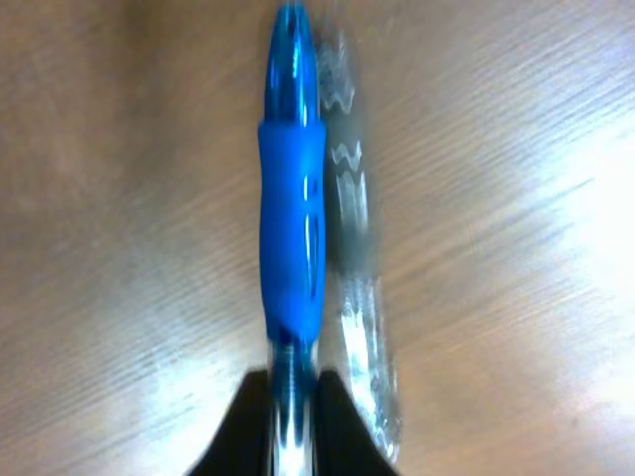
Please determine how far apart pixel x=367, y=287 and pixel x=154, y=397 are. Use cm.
7.0
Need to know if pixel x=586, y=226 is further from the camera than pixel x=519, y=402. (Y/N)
N
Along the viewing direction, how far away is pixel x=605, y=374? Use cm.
14.5
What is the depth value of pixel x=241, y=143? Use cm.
9.4
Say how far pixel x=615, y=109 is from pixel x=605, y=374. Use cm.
9.0
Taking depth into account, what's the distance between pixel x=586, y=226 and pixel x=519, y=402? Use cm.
6.5
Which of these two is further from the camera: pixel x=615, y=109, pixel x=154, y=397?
pixel x=154, y=397
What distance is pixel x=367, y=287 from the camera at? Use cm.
11.6
